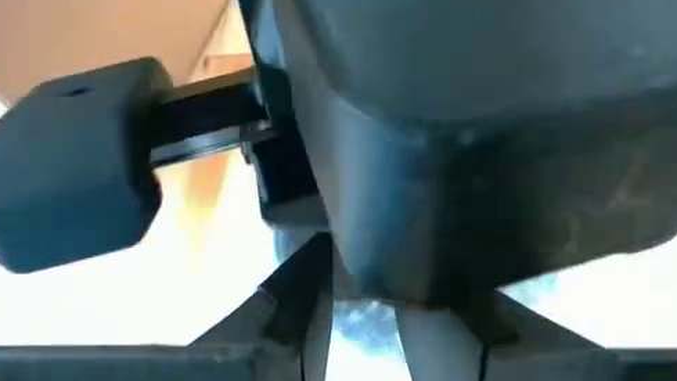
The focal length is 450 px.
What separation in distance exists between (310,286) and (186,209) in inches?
8.55

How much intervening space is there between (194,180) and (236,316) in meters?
0.24

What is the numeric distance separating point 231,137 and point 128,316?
176mm

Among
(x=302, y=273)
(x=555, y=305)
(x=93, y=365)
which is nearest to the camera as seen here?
(x=93, y=365)

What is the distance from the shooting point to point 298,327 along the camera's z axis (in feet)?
0.21

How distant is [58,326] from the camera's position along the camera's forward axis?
0.832 feet

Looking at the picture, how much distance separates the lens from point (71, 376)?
0.04 m

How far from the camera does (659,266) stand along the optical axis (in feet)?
0.73

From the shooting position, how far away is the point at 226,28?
0.35m

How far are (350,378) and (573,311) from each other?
4.36 inches

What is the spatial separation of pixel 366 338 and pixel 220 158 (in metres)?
0.15

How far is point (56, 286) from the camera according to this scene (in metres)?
0.27

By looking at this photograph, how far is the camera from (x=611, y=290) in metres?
0.22

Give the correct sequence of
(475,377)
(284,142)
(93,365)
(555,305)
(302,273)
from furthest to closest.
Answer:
(555,305), (284,142), (302,273), (475,377), (93,365)

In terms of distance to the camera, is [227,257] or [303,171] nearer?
[303,171]

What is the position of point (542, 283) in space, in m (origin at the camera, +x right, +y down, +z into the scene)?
(0.100, 0.046, 0.226)

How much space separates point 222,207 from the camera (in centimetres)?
27.5

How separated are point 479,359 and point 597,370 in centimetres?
2.2

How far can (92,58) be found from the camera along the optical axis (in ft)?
0.79

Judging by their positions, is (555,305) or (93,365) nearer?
(93,365)

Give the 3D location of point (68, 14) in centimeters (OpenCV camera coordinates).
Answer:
(-14.1, -9.2, 22.3)

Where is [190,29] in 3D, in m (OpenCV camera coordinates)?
(-0.108, -0.117, 0.317)
